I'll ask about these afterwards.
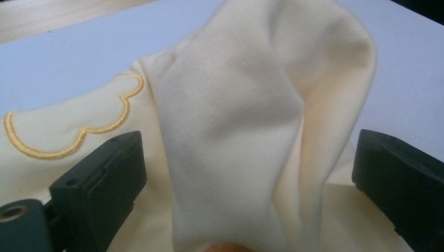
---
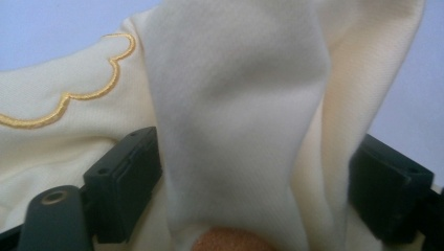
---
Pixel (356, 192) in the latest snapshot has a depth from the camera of 7.5 cm.
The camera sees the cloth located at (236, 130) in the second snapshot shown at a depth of 4.7 cm.
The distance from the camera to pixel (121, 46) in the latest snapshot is 9.2 cm.
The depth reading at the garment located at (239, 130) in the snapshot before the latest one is 5.8 cm.
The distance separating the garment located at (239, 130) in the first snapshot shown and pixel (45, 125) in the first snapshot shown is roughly 8.8 cm.
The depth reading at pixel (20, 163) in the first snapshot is 8.9 cm.
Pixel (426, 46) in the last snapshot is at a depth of 21.7 cm.
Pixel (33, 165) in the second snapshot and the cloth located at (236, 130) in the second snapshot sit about 6.8 cm from each other.
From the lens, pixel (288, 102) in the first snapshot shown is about 6.6 cm away.
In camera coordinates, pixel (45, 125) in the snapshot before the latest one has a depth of 9.8 cm.
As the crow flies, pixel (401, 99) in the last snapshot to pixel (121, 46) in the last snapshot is 20.0 cm.
